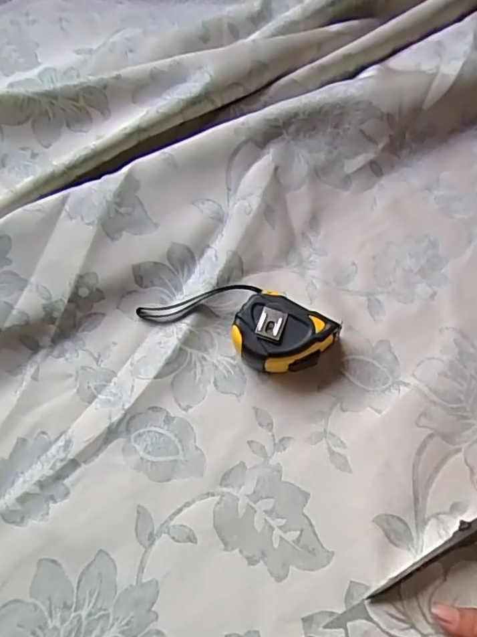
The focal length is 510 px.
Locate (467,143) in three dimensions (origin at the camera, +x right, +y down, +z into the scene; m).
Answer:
(0.258, -0.196, 0.569)

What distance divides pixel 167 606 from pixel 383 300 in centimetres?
32.7

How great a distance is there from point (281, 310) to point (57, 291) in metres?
0.213

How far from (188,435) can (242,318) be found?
0.372 feet

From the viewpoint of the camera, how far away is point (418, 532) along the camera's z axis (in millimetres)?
408

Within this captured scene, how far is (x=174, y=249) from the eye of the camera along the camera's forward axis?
1.667 ft

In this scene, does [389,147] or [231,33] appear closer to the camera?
[389,147]

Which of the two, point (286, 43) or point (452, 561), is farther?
point (286, 43)

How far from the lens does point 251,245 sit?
50.9 cm

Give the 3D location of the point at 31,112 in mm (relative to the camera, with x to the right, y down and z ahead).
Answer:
(-230, -230, 565)

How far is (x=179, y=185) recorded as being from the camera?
522 millimetres

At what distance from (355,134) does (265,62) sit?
128mm

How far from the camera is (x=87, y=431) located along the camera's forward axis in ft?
1.484

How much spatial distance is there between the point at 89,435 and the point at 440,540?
30.5cm

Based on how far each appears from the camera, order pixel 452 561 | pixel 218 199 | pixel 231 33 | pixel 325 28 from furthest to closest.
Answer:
pixel 231 33
pixel 325 28
pixel 218 199
pixel 452 561

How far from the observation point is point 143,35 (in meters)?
0.637

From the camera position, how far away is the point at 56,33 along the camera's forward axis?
0.671 m

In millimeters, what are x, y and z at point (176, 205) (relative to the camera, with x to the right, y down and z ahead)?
(-64, -115, 520)

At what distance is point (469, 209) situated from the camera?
53.3 centimetres

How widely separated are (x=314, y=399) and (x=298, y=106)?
12.09 inches

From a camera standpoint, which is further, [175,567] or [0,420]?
[0,420]

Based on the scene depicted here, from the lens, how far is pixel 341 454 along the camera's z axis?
0.434 meters

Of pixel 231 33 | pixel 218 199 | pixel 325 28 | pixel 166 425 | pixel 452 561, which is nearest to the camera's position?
pixel 452 561
